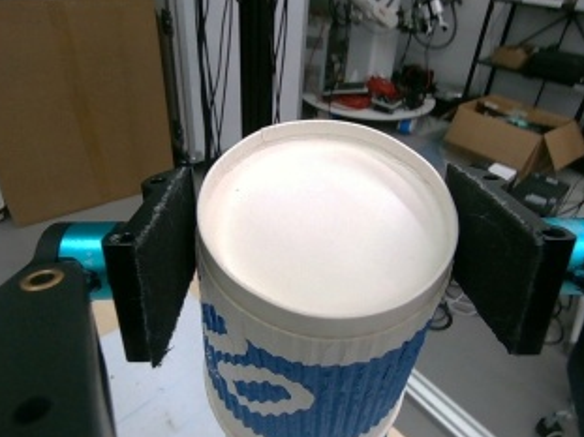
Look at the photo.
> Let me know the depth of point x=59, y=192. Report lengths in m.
1.75
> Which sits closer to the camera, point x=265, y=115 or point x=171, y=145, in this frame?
point x=265, y=115
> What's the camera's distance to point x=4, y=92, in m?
1.47
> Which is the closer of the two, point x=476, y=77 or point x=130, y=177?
point x=130, y=177
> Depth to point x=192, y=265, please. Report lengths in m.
0.10
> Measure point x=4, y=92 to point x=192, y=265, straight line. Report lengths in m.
1.78
